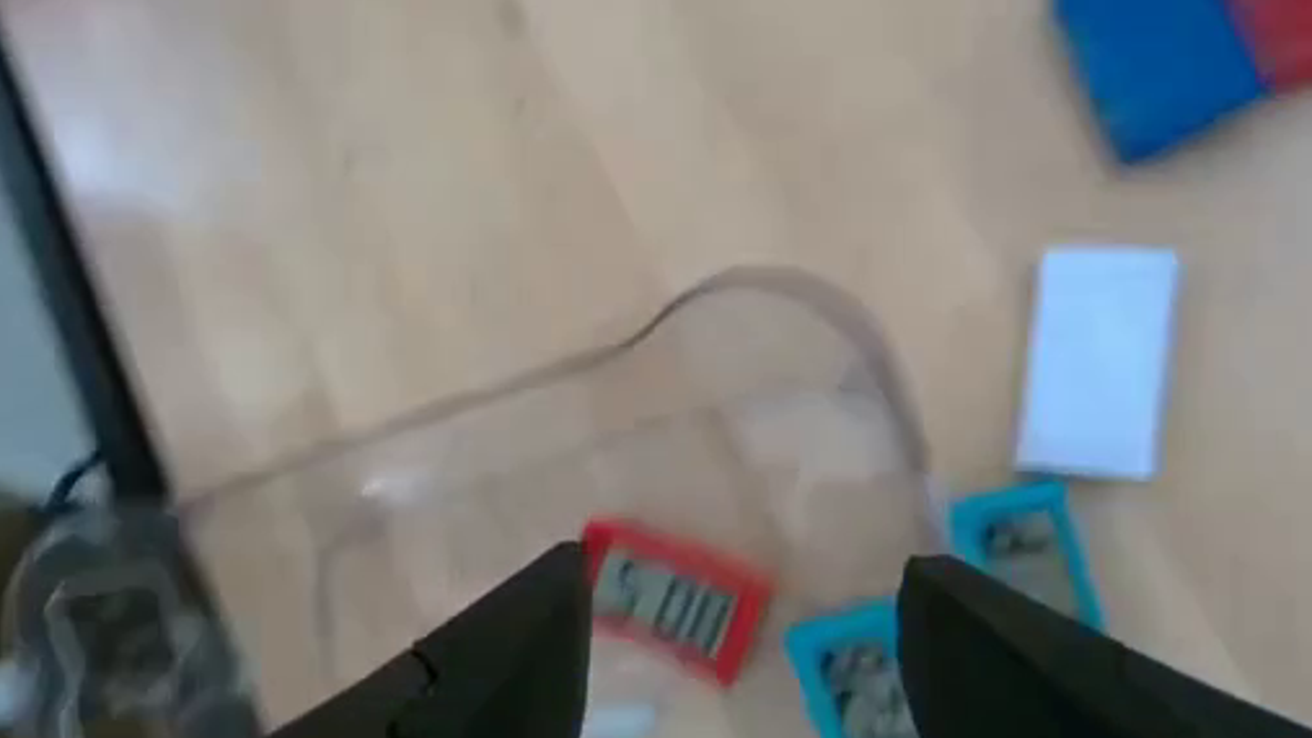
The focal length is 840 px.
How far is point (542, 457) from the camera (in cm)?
29.8
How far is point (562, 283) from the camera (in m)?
0.296
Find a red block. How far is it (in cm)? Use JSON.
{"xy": [1300, 16], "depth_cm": 21.8}
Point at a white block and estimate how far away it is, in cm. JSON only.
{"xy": [1103, 306], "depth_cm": 22.4}
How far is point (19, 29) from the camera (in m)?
0.395
